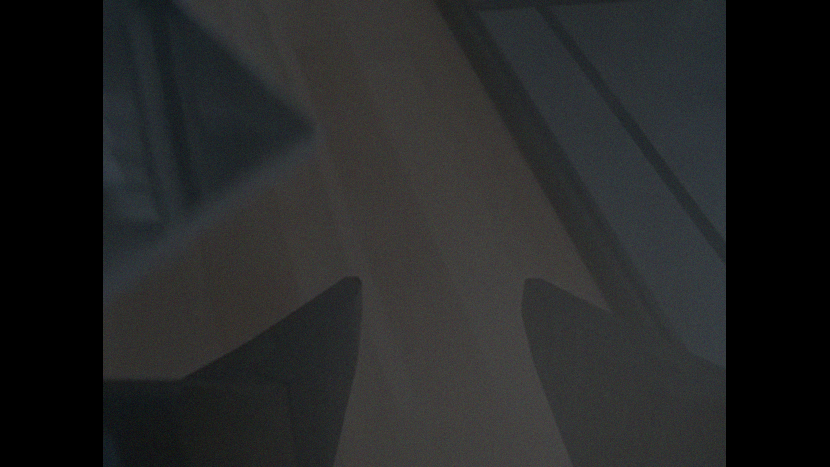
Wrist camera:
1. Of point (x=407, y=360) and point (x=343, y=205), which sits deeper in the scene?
I think point (x=343, y=205).
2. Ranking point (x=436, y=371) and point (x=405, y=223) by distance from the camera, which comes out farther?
Point (x=405, y=223) is the farther one.
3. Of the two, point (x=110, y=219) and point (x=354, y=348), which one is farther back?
I think point (x=110, y=219).
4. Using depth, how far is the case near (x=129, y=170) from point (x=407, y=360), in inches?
It comes to 8.2 inches.
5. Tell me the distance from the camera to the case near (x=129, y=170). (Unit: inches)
The depth is 10.1 inches.
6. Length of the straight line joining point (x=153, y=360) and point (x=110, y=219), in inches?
~3.6 inches
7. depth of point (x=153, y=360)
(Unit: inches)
8.4 inches from the camera.
